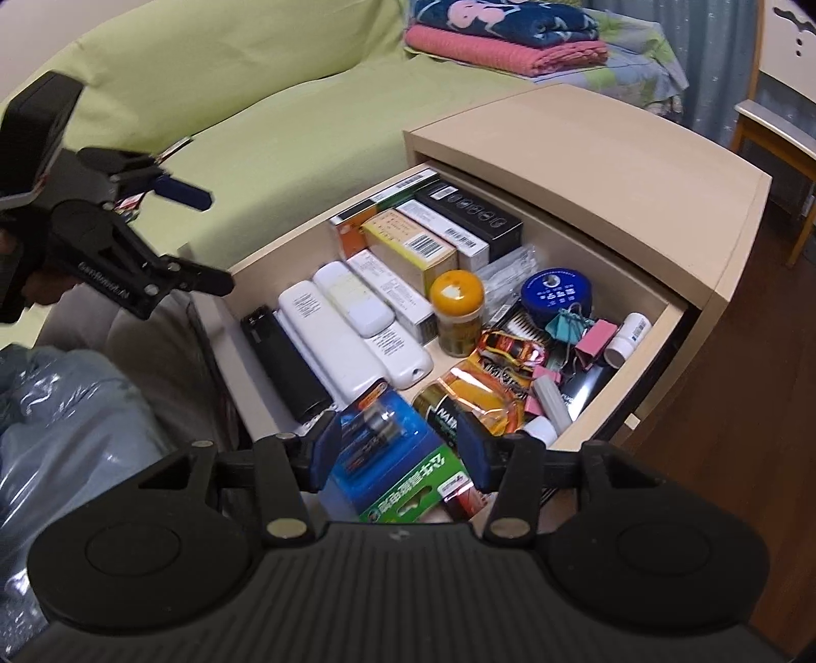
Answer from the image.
**Question:** Measure the width of the white case at 344,355 from the image.
[A] 31 mm [B] 62 mm [C] 44 mm
**Answer:** [C] 44 mm

**Question:** how far apart the white case at 344,355 and the navy blanket at 531,24
[A] 603 mm [B] 401 mm [C] 906 mm [D] 1362 mm
**Answer:** [C] 906 mm

**Question:** distance camera the white case at 344,355
[A] 336 mm [B] 535 mm [C] 210 mm [D] 854 mm
**Answer:** [A] 336 mm

**Question:** Checking: how far is the navy blanket from my camera right now?
[A] 671 mm [B] 1130 mm
**Answer:** [A] 671 mm

